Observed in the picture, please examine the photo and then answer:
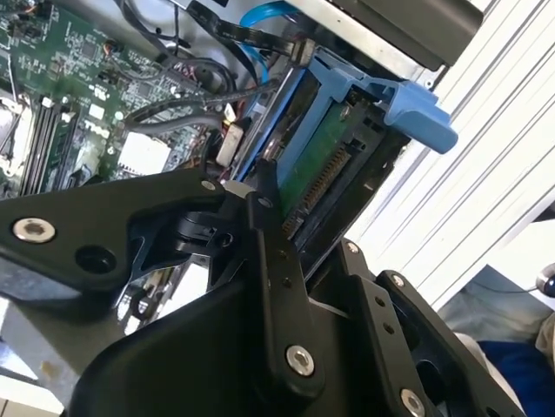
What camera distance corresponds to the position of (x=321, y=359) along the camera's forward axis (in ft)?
0.227

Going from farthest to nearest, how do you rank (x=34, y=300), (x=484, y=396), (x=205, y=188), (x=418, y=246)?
(x=418, y=246)
(x=205, y=188)
(x=484, y=396)
(x=34, y=300)

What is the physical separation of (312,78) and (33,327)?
0.474 feet

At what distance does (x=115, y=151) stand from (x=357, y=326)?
349mm

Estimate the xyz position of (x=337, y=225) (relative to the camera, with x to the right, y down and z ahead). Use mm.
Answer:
(21, 6, 120)

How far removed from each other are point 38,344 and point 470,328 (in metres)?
0.903

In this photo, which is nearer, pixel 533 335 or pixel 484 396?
pixel 484 396

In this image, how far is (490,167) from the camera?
0.386 meters

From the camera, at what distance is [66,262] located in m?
0.064

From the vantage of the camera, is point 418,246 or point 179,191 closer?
point 179,191

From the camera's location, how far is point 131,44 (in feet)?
1.072

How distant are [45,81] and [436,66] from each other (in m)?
0.353

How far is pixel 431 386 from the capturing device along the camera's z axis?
0.098m

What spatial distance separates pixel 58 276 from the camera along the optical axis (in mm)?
61

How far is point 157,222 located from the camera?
9.3 centimetres

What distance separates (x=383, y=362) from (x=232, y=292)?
0.038 m

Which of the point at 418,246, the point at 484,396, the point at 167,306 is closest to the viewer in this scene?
the point at 484,396

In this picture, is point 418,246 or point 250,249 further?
point 418,246

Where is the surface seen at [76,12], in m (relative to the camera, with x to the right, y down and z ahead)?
(-0.188, -0.183, 0.316)

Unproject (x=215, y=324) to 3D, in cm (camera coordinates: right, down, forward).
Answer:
(-1.3, 2.5, 7.4)

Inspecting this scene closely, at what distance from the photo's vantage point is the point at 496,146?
375 mm

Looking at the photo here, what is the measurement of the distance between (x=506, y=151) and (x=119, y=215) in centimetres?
41.9

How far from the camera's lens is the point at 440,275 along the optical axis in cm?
46.2
